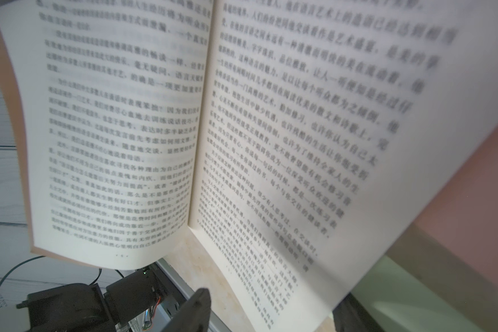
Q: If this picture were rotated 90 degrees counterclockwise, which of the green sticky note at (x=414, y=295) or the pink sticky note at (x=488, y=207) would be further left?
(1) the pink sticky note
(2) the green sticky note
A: 1
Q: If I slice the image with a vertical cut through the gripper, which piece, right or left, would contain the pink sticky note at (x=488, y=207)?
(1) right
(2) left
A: 1
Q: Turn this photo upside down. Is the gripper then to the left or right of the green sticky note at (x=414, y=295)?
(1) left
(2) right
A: 2
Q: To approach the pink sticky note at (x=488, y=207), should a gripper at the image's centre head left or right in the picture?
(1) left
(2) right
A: 2
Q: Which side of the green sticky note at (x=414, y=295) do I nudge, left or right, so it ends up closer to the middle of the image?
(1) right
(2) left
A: 1
